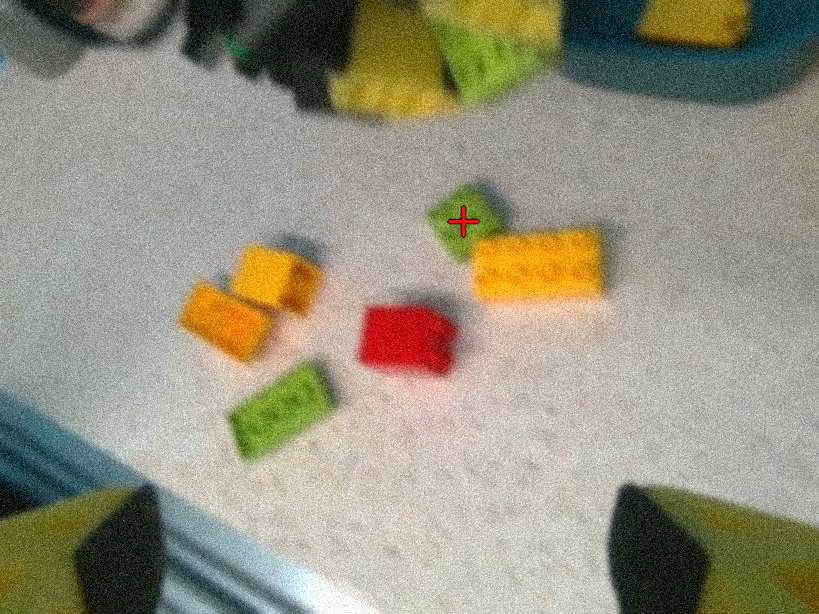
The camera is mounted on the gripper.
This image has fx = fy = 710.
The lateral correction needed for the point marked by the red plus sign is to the right.
